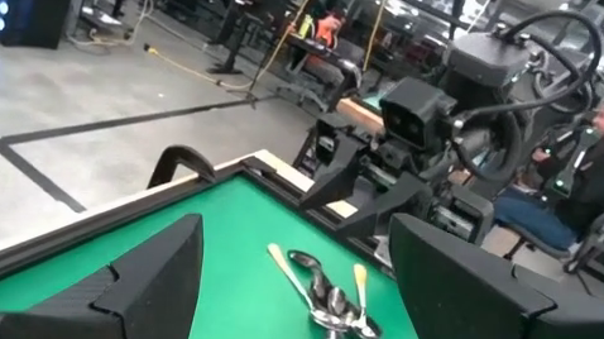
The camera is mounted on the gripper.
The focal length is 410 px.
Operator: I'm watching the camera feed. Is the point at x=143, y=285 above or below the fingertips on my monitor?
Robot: below
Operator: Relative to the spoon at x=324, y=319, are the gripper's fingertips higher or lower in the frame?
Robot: higher
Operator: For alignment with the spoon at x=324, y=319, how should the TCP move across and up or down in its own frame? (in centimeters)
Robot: right by 6.6 centimeters; down by 29.1 centimeters
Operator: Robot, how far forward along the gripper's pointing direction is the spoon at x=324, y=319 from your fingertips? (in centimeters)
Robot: 30.0 centimeters
